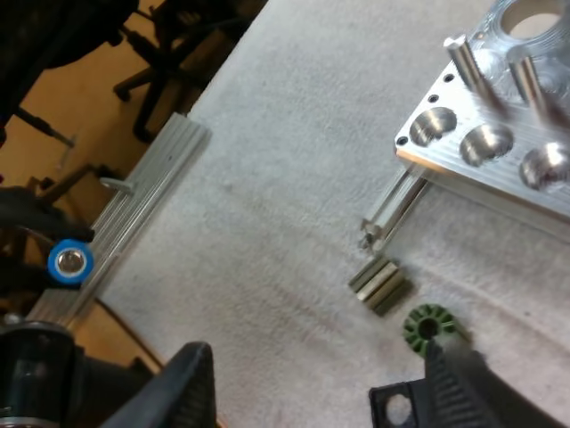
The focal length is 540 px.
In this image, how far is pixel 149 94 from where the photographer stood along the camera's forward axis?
6.266 ft

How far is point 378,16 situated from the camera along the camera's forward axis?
630 millimetres

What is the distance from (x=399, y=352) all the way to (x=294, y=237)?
16.5cm

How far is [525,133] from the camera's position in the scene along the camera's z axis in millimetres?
404

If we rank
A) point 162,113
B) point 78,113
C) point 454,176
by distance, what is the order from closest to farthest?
point 454,176, point 162,113, point 78,113

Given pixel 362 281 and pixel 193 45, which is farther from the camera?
pixel 193 45

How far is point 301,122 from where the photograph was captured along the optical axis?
0.618 metres

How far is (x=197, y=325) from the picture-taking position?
0.565 metres

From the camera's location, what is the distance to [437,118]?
45.2cm

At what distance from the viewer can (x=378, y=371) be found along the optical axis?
17.23 inches

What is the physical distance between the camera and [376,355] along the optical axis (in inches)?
17.48

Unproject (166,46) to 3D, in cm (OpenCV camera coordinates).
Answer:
(-46.1, -64.6, 200.7)

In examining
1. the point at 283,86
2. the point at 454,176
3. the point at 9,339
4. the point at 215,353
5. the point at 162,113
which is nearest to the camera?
the point at 454,176

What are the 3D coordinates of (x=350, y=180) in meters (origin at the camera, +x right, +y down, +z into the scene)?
(0.059, -0.042, 0.541)

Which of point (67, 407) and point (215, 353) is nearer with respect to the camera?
point (67, 407)

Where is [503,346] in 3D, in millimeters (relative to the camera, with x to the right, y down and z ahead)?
(154, 90, 396)

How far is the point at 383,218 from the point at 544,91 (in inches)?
6.21

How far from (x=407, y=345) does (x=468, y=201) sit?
0.133 meters

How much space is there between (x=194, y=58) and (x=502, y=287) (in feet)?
6.123

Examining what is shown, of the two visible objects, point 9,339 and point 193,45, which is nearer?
point 9,339

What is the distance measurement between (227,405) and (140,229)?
0.902 feet

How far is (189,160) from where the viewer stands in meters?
0.694

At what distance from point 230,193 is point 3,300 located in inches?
59.00
